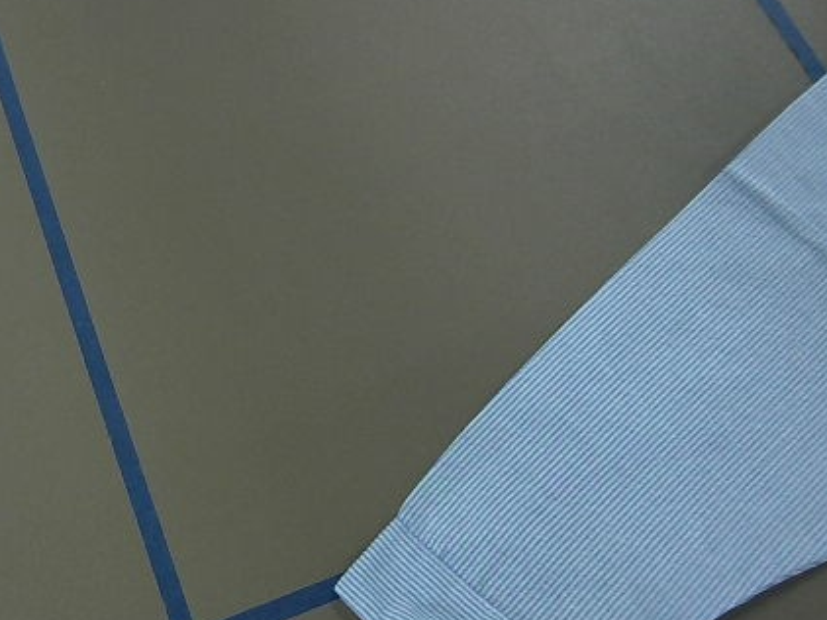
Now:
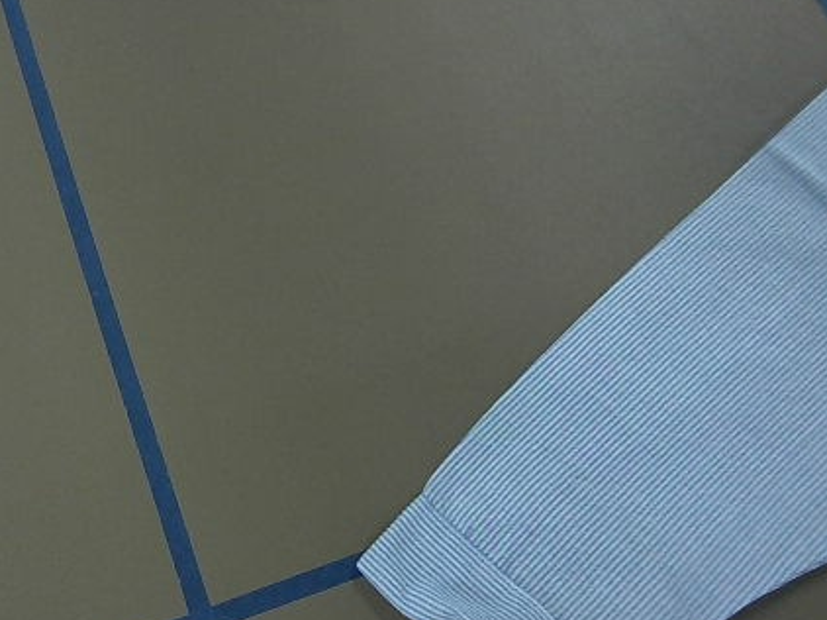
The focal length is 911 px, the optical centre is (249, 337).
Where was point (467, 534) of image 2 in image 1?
[441, 556]
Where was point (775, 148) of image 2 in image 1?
[733, 171]
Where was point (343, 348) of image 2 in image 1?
[319, 375]
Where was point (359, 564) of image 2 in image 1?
[337, 586]
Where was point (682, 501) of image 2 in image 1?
[650, 518]
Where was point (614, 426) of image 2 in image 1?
[583, 447]
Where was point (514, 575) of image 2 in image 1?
[487, 595]
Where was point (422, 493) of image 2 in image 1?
[397, 516]
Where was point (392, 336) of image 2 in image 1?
[367, 363]
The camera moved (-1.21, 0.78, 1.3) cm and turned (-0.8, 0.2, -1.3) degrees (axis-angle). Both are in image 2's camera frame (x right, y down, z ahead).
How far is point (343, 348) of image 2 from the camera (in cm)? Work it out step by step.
In image 1: (319, 375)
Lens distortion: small
Without the rotation = (319, 375) rotated by (0.8, -0.2, 1.3) degrees = (315, 364)
Disparity in x = 315 - 343 = -28 px
Pixels from centre = 315 - 249 = 66 px
Depth = (focal length · move right - pixels from centre · move ahead) / disparity = (911 · (-1.21) - 66 · 1.3) / (-28) = (-1102.31 - 85.8) / (-28) = -1188.11 / (-28) = 42.4 cm
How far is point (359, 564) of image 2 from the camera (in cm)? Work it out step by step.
In image 1: (337, 586)
Lens distortion: small
Without the rotation = (337, 586) rotated by (0.8, -0.2, 1.3) degrees = (328, 574)
Disparity in x = 328 - 359 = -31 px
Pixels from centre = 328 - 249 = 79 px
Depth = (focal length · move right - pixels from centre · move ahead) / disparity = (911 · (-1.21) - 79 · 1.3) / (-31) = (-1102.31 - 102.7) / (-31) = -1205.01 / (-31) = 38.9 cm
